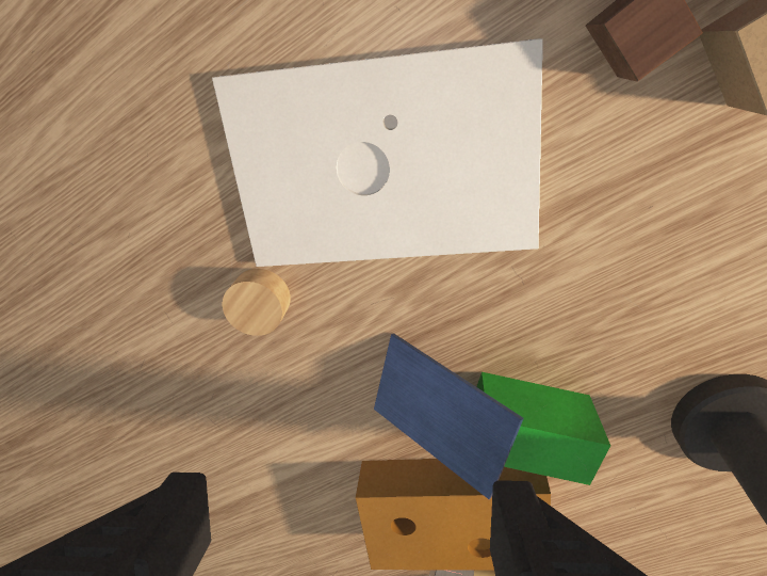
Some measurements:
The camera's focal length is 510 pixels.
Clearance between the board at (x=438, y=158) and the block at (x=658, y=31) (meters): 0.027
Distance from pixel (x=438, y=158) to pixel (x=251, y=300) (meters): 0.179
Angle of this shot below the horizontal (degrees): 63
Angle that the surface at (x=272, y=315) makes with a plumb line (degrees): 90
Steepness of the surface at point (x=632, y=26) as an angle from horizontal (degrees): 0
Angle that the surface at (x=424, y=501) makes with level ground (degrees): 2
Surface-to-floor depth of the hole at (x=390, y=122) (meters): 0.006
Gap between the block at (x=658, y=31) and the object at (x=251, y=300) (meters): 0.280
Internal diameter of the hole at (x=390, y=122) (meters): 0.010
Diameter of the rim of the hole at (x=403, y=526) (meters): 0.023
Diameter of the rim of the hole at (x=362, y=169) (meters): 0.038
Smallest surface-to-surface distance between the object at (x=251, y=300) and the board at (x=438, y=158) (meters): 0.006
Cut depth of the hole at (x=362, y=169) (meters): 0.005
